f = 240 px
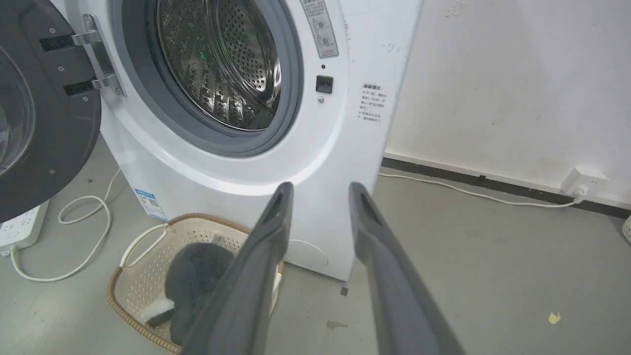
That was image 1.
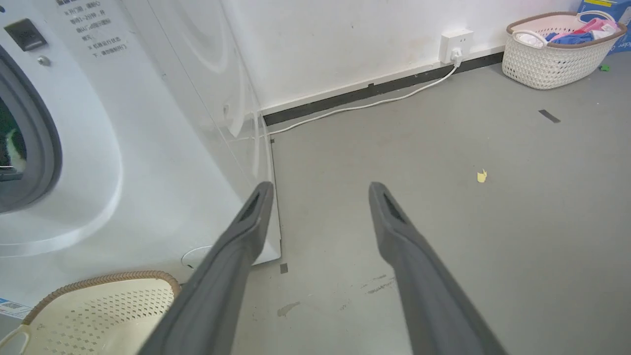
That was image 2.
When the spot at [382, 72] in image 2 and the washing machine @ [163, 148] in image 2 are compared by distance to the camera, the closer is the washing machine @ [163, 148] in image 2.
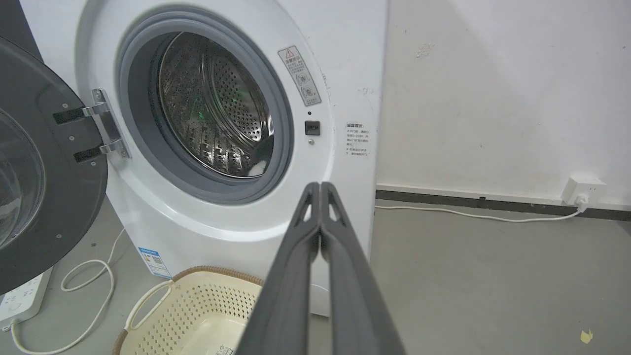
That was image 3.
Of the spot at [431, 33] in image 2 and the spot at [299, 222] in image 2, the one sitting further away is the spot at [431, 33] in image 2.
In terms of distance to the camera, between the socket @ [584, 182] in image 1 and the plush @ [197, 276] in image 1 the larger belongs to the socket.
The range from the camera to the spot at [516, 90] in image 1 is 687 mm.
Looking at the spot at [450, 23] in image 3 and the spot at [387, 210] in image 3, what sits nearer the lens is the spot at [450, 23] in image 3.
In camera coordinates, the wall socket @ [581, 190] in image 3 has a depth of 754 mm.
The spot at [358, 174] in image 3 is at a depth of 356 mm.
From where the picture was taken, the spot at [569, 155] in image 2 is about 571 mm away.
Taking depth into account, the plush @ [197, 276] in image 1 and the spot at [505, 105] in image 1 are 945 mm apart.
